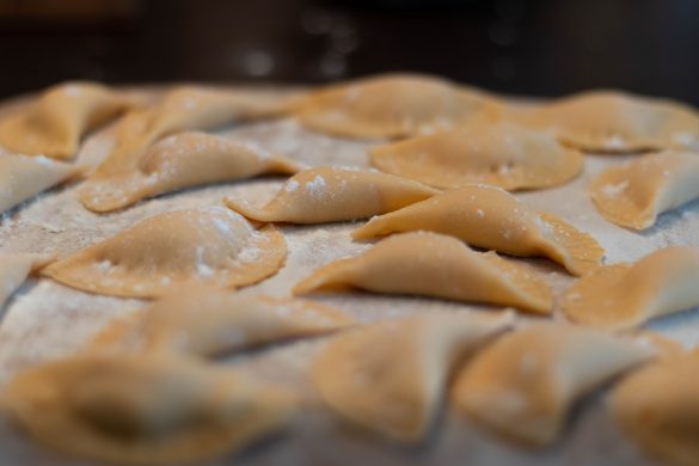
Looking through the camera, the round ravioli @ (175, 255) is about 47.7 centimeters away.
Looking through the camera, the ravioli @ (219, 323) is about 43.4 centimeters away.
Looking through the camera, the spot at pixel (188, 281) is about 47.3 centimeters away.
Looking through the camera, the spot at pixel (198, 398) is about 40.5 centimeters away.
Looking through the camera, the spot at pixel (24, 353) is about 44.3 centimeters away.
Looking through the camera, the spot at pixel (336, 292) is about 47.4 centimeters away.
